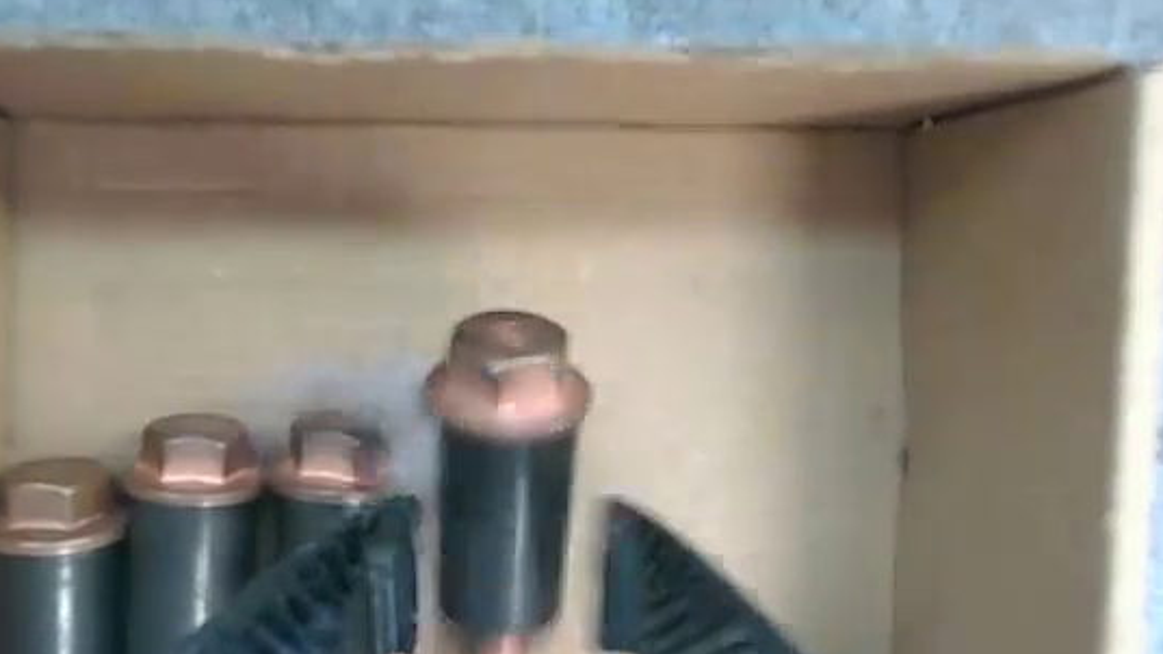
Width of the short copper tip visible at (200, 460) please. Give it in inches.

Around 0.6 inches across.

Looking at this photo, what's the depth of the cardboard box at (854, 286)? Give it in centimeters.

Roughly 15.9 centimeters.

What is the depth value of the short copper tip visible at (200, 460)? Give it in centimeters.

13.6 centimeters, roughly.

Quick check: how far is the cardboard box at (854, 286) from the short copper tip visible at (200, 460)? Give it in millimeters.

Around 105 millimeters, point to point.

